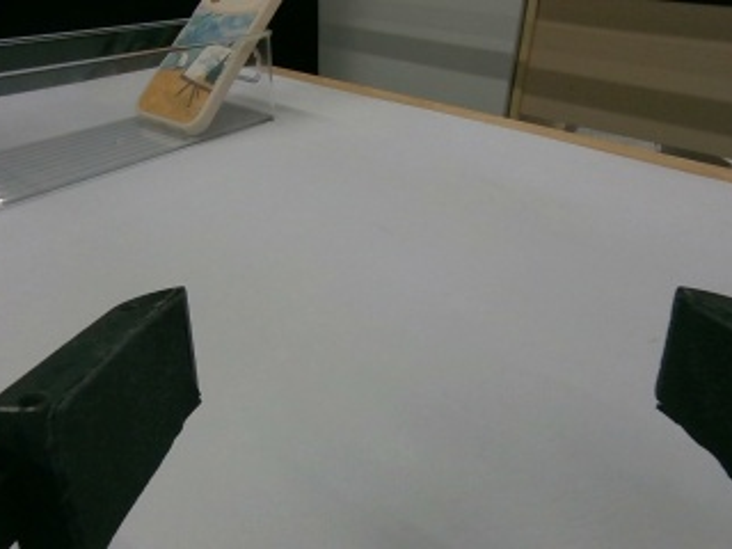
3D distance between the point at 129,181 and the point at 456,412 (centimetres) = 28
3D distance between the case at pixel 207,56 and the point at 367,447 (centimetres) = 36
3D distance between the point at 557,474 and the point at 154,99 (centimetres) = 37
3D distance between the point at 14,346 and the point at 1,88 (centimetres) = 17
